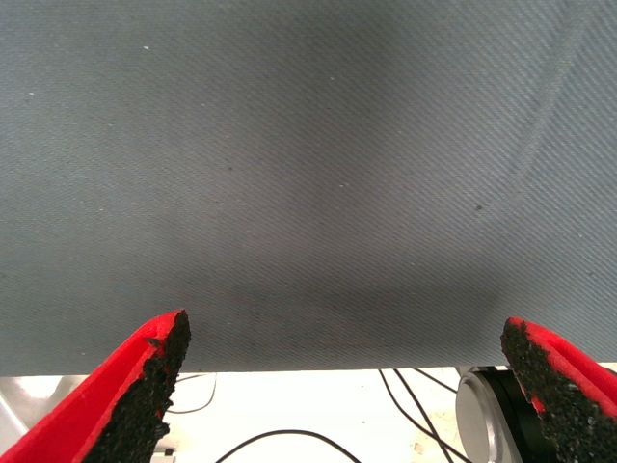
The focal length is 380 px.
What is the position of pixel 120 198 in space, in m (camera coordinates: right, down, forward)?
(-0.051, -0.010, 0.098)

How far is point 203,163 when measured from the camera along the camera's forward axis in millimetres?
93

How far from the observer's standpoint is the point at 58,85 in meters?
0.08

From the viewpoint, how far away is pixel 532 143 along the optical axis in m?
0.09

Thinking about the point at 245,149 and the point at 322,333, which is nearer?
the point at 245,149

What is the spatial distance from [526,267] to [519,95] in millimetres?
52

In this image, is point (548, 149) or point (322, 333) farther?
point (322, 333)

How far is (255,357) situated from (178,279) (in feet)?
0.13

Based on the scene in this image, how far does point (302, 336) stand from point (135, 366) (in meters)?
0.06

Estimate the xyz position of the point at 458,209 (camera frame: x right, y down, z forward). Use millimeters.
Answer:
(39, -7, 102)

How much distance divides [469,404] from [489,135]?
434mm

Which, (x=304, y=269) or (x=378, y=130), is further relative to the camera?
(x=304, y=269)

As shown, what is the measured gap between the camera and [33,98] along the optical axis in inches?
3.32

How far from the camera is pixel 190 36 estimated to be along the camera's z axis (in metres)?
0.08

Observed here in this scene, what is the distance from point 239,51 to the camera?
0.08 meters

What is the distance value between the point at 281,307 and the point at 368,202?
44mm

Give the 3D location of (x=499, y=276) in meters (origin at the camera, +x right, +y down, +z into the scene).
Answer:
(0.056, 0.012, 0.114)

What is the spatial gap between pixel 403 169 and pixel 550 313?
0.245ft

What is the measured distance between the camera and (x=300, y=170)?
0.10 m

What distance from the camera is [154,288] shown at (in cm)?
11.4

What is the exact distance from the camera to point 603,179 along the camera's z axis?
9.7 cm
